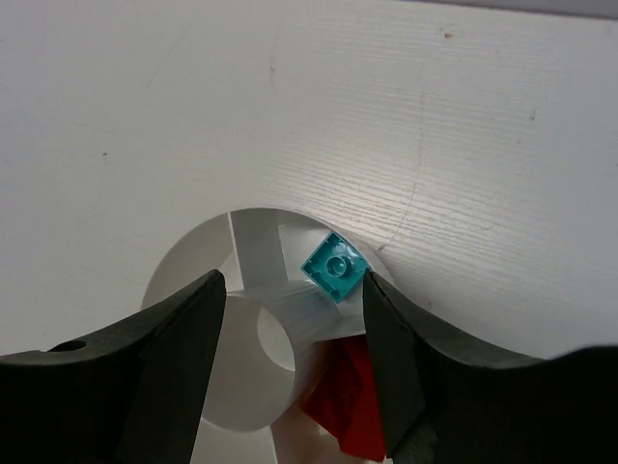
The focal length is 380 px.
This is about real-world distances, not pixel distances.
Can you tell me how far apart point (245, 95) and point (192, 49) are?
0.069 metres

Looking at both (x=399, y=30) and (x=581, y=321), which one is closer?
(x=581, y=321)

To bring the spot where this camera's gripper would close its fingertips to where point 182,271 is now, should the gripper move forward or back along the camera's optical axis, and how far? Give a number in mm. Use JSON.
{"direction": "forward", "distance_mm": 73}

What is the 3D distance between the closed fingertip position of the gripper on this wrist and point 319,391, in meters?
0.105

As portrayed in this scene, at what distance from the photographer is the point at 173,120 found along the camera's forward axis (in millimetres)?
325

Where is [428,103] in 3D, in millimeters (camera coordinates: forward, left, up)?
(265, -84, 94)

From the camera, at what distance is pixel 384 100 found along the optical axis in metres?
0.274

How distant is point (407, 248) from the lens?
0.866 feet

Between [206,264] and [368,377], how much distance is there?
118 millimetres

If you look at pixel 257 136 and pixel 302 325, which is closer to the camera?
pixel 302 325

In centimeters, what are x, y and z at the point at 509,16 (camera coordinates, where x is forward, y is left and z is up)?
(25.3, -13.5, 14.9)

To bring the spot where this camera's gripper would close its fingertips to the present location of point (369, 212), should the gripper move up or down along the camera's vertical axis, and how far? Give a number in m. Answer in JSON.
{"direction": "up", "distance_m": 0.035}

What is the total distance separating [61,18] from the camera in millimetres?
369

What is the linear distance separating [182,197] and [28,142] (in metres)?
0.193

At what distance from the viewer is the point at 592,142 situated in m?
0.236

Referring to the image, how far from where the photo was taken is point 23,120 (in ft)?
1.236

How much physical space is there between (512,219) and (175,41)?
30.9 cm

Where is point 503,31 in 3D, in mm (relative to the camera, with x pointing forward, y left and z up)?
(253, -132, 140)

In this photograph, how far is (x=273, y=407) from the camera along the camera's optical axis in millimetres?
170

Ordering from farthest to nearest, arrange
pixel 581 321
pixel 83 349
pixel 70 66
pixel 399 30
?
pixel 70 66, pixel 399 30, pixel 581 321, pixel 83 349

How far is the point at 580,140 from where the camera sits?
23.7 cm

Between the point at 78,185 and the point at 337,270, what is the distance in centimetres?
27.2

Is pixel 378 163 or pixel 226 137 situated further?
pixel 226 137

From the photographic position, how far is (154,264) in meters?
0.323

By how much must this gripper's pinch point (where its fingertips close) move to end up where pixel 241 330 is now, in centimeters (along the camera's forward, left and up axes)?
(4.8, 2.9, -3.2)

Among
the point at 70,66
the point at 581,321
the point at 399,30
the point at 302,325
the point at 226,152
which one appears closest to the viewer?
the point at 302,325

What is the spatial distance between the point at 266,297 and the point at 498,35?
0.771 ft
